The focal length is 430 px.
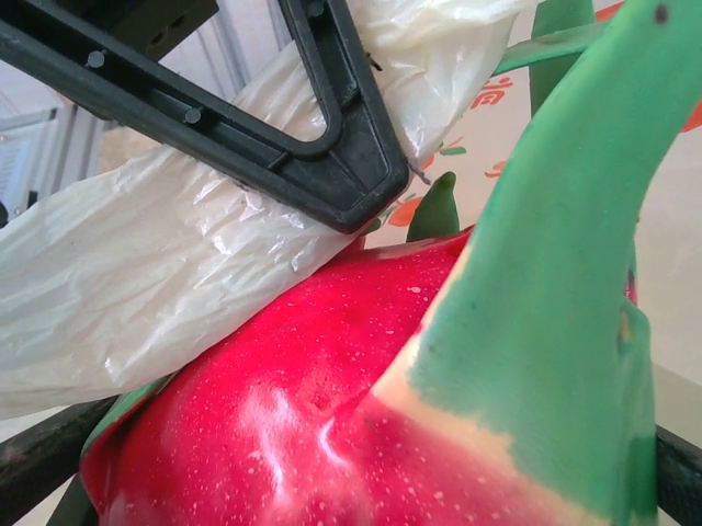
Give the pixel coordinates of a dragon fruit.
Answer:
(285, 438)

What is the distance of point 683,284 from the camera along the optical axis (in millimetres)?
336

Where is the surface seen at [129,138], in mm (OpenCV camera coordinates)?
(-267, -149, 524)

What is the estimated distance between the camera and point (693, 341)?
311 mm

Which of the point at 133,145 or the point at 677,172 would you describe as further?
the point at 133,145

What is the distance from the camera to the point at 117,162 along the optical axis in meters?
0.50

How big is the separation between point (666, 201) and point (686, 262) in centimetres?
6.6

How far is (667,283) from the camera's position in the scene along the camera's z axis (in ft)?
1.11

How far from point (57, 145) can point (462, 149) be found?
0.49 metres

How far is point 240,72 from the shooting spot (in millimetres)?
596

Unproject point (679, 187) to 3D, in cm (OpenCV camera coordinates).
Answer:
(30.1, -6.6, 38.9)

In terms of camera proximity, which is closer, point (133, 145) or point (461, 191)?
point (461, 191)

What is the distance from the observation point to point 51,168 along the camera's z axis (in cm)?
51.2

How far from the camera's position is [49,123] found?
1.848 ft

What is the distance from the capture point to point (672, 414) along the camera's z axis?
0.935 ft

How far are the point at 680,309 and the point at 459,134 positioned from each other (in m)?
0.26

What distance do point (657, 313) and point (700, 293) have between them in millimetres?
40
